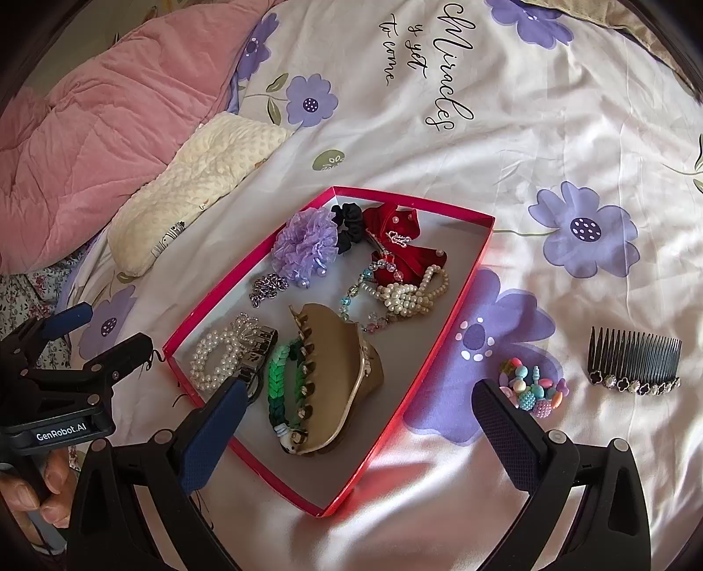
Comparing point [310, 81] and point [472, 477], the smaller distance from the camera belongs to point [472, 477].
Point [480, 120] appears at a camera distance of 0.319 metres.
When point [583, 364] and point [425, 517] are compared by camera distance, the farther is point [583, 364].
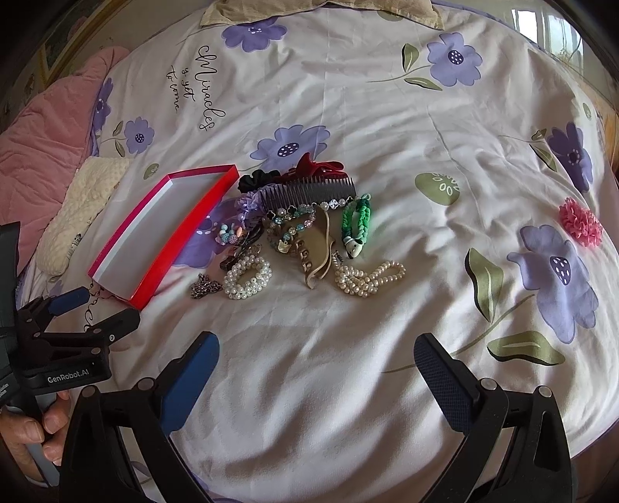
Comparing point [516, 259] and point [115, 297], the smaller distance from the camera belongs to point [516, 259].
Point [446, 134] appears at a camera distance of 0.368 metres.
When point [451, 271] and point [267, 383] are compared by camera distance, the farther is point [451, 271].
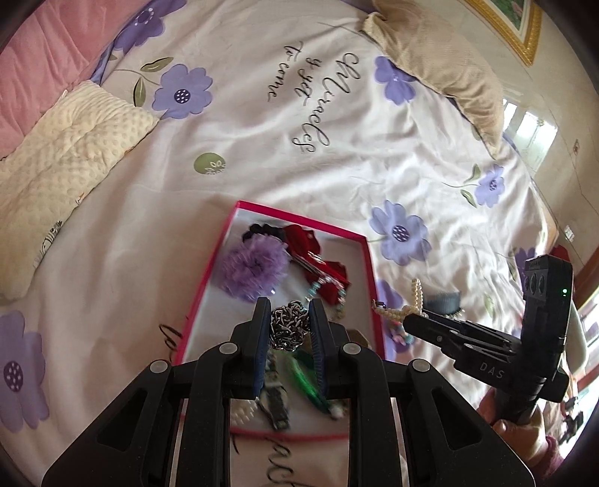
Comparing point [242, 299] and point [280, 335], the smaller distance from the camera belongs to point [280, 335].
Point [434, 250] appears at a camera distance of 0.433 metres.
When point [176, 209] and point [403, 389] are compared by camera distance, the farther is point [176, 209].
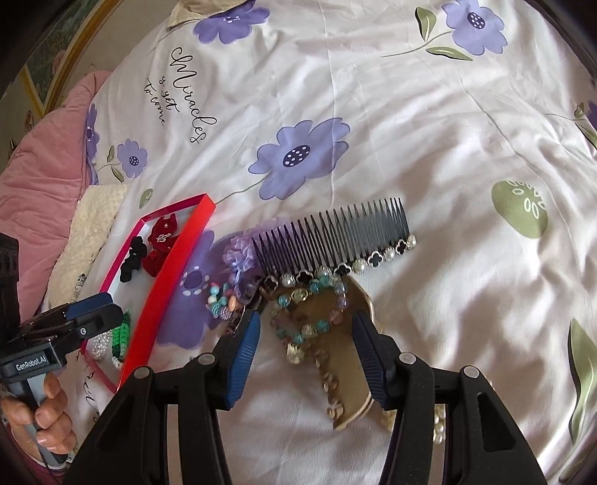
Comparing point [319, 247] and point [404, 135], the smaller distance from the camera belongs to point [319, 247].
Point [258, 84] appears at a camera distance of 0.342 metres.
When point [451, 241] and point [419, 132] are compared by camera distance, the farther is point [419, 132].
